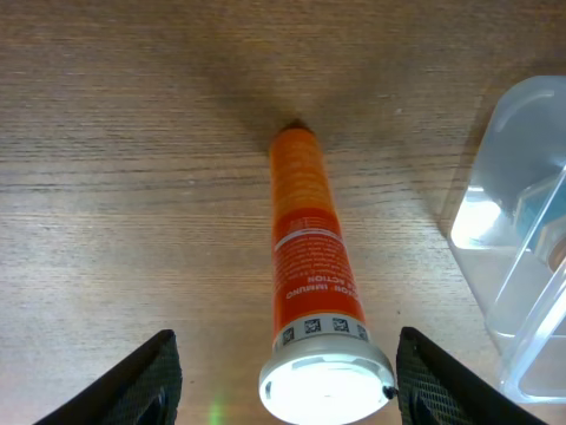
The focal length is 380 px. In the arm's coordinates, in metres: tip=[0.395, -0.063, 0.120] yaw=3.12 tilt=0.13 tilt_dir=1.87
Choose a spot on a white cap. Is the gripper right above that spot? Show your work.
White cap: at (328, 378)
Spot straight below the gripper: (287, 347)
Gap right in the picture ≈ 0.009 m
Gap up in the picture ≈ -0.002 m
Picture right, in the arm's axes = (cos(yaw), sin(yaw)) = (cos(3.12), sin(3.12)) = (-1.000, 0.022)
Picture up, in the arm's axes = (-sin(yaw), cos(yaw)) = (-0.022, -1.000)
Move = gap right × picture right + gap up × picture up = 0.009 × (-1.000, 0.022) + (-0.002) × (-0.022, -1.000) = (-0.009, 0.002) m
Target = tip + move = (0.395, -0.063) + (-0.009, 0.002) = (0.386, -0.061) m
Distance to move = √((-0.009)² + 0.002²) = 0.009 m
Lined up (within 0.02 m)? 0.009 < 0.02, so yes
